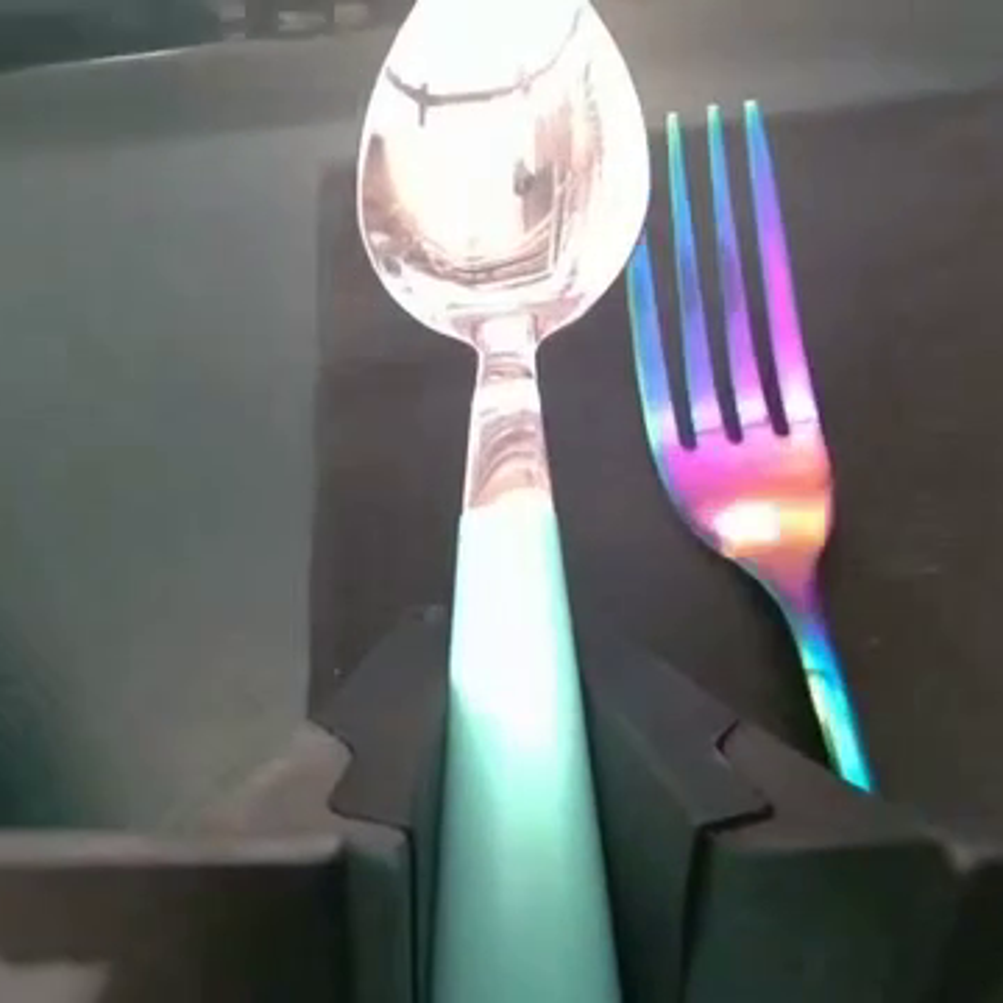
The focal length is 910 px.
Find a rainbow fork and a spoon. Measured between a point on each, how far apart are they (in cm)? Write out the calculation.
Rainbow fork: pixel (753, 458), depth ~ 12.3 cm
Spoon: pixel (505, 168), depth ~ 13.1 cm
Offset in the image plane ~ 5.4 cm
Depth offset = 13.1 - 12.3 = 0.8 cm
Total distance = sqrt(offset in the image plane**2 + depth offset**2) = sqrt(5.4**2 + 0.8**2) = 5.5 cm
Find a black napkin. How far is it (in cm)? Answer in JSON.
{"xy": [982, 419], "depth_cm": 11.9}
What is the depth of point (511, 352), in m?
0.126
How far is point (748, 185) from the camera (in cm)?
14.0
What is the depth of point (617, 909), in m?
0.080
